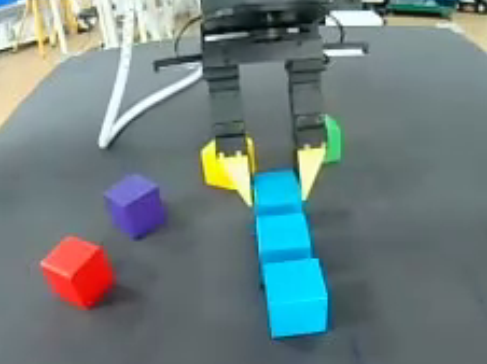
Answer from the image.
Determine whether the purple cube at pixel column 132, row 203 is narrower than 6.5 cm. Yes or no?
Yes.
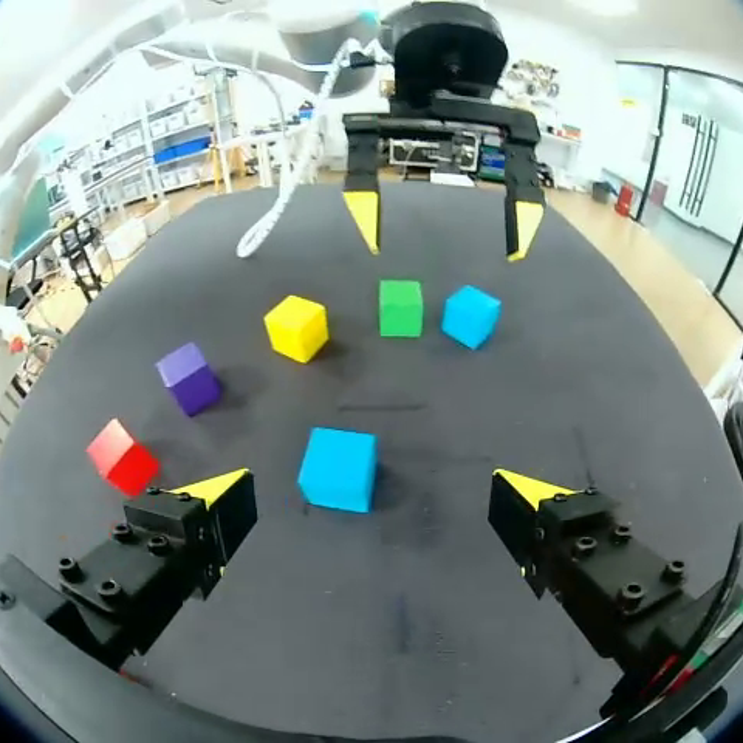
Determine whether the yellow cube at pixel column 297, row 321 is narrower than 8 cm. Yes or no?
Yes.
